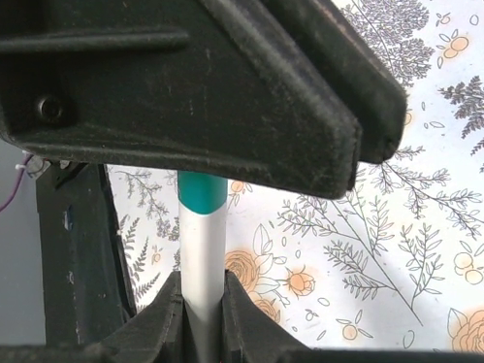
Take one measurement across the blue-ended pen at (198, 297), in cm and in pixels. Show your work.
Real size ≈ 1.1 cm
Opposite edges: (183, 297), (221, 297)
Size in pixels = 221 − 183 = 38 px
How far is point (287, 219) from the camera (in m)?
0.290
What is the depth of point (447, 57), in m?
0.255
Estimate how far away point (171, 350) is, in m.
0.076
